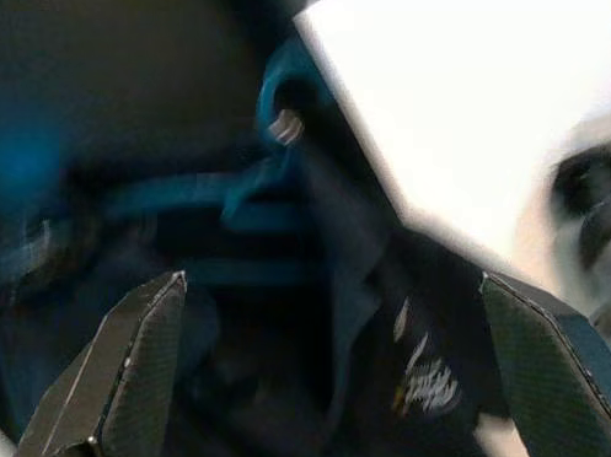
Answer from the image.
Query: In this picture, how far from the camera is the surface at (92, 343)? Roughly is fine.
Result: The surface at (92, 343) lies at roughly 0.09 m from the camera.
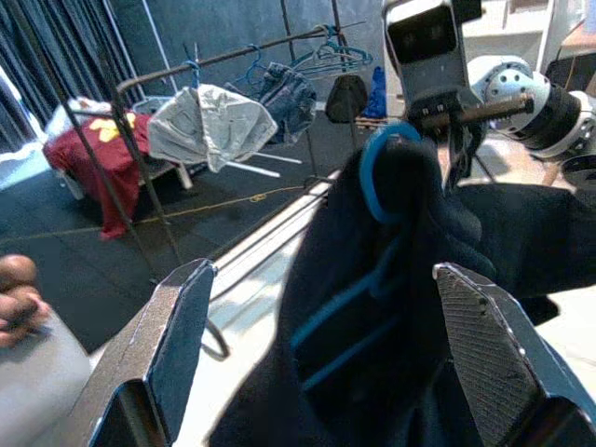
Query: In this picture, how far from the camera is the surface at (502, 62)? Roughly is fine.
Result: The surface at (502, 62) lies at roughly 0.35 m from the camera.
